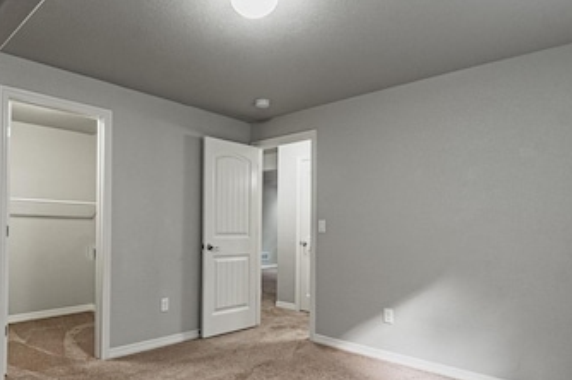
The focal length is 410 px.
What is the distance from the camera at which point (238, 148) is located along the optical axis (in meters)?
4.57

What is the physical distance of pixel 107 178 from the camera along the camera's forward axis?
3393mm

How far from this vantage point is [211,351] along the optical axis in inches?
140

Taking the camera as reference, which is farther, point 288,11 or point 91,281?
point 91,281

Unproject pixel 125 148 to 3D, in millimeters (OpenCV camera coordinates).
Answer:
(-1464, -365, 3589)

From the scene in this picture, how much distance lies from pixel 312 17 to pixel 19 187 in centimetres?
414

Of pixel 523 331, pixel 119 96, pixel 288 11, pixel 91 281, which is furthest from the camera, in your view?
pixel 91 281

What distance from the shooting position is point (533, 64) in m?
3.19

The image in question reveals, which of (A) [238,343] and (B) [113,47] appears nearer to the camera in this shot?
(B) [113,47]

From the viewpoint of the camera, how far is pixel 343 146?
4134 mm

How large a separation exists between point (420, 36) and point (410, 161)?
1.13 m

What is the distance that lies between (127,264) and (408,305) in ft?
8.09

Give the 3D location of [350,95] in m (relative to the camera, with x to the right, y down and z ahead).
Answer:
(0.56, -0.86, 4.05)

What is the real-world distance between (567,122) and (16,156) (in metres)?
5.38

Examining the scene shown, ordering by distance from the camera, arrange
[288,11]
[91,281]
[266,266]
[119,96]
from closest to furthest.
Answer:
[288,11] < [119,96] < [91,281] < [266,266]

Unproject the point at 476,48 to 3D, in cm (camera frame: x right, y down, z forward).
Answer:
(127, -94, 311)

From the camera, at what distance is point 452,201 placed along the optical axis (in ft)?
11.3

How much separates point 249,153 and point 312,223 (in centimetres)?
112

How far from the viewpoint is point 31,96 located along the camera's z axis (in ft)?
9.68

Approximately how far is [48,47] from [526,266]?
12.1 ft

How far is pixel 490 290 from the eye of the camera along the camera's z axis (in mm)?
3180

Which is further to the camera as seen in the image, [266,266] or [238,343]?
[266,266]

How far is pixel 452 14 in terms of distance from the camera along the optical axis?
103 inches
